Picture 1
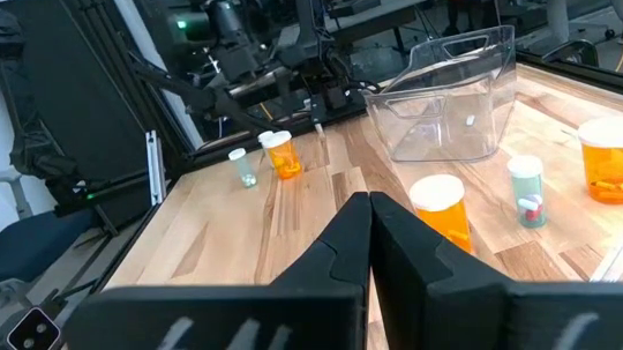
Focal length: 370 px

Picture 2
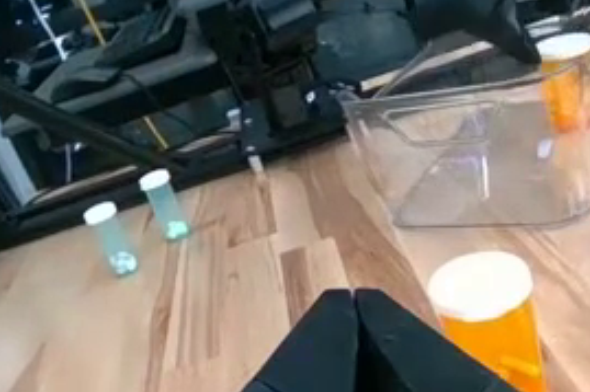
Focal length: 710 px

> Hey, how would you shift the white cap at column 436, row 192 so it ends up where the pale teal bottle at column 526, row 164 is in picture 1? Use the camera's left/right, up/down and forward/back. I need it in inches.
3.1 inches to the right; 0.9 inches up; 0.0 inches forward.
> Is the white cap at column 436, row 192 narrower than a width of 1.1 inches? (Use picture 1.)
No.
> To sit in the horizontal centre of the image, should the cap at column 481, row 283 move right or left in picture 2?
Left.
